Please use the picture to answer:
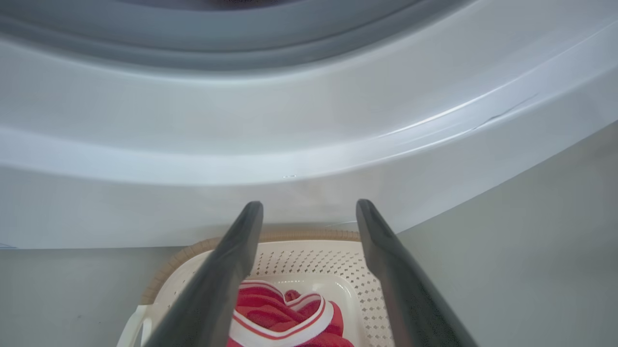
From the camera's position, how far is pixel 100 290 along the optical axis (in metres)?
0.299

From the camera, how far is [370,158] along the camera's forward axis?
6.73 inches

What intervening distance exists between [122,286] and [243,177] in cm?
28.4

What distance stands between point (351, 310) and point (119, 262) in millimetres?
332

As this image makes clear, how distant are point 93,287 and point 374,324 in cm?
37.0

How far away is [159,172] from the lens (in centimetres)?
16.8

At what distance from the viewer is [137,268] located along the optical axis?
1.064 ft

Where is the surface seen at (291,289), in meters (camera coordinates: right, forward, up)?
(-0.026, 0.345, -0.179)

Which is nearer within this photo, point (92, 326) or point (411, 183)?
point (411, 183)

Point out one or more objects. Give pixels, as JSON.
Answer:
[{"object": "garment", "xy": [285, 317]}]

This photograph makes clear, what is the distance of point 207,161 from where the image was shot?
0.556 feet

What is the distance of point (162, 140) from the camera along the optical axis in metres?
0.148

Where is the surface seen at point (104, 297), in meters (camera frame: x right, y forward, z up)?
(-0.271, 0.297, -0.171)

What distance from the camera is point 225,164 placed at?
0.174 metres

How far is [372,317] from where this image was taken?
0.300m

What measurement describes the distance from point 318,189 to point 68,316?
1.195ft

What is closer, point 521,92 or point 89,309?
point 521,92
